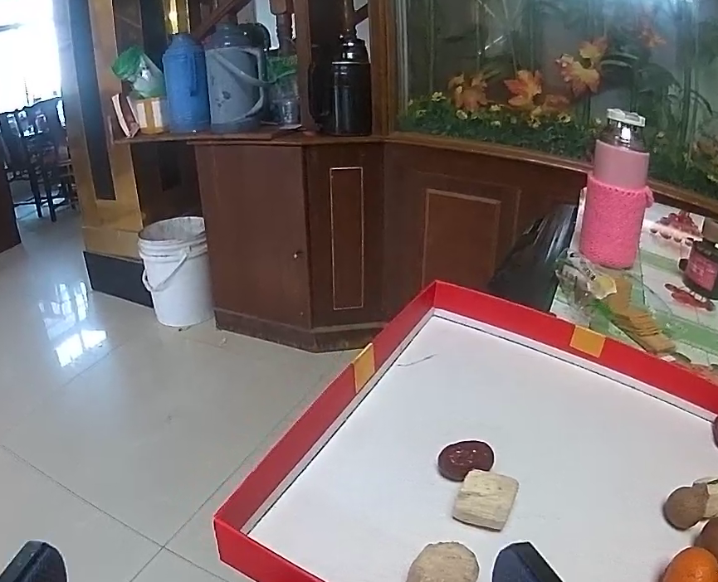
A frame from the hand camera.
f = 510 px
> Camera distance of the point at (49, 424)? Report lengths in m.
1.35 m
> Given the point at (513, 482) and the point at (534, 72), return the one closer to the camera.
The point at (513, 482)
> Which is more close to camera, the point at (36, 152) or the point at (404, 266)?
The point at (404, 266)
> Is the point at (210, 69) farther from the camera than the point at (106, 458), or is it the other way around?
The point at (210, 69)
